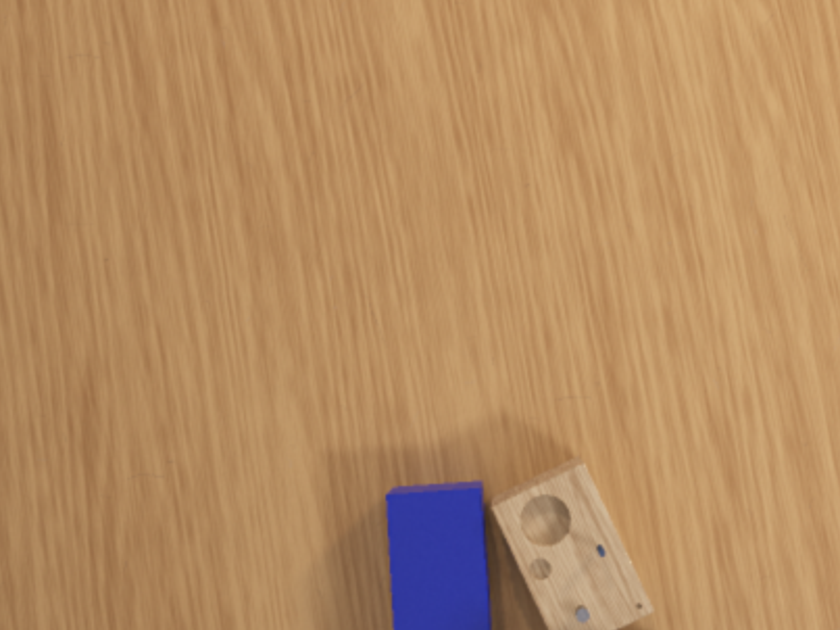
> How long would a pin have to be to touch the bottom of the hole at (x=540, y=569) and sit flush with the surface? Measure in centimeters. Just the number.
0.6
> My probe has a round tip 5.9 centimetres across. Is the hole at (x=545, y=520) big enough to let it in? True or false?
false
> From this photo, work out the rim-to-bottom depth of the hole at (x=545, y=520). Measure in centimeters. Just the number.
1.1
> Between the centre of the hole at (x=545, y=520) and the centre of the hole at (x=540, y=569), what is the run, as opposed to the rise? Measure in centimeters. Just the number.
3.5
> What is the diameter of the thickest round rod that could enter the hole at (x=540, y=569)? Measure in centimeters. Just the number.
1.6
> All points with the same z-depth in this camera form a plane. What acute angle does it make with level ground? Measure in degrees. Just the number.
6
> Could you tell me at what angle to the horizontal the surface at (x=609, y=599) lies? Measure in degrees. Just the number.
0
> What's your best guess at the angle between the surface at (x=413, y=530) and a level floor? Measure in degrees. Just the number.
0
